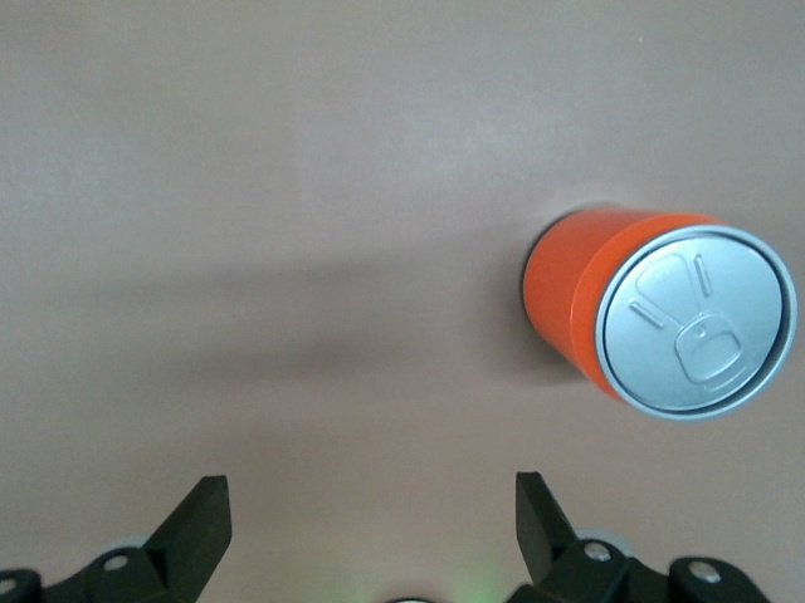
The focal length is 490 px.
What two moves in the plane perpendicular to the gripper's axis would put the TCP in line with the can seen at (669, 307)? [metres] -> 0.224 m to the right, then 0.031 m up
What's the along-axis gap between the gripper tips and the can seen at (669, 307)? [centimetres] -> 22.6 cm
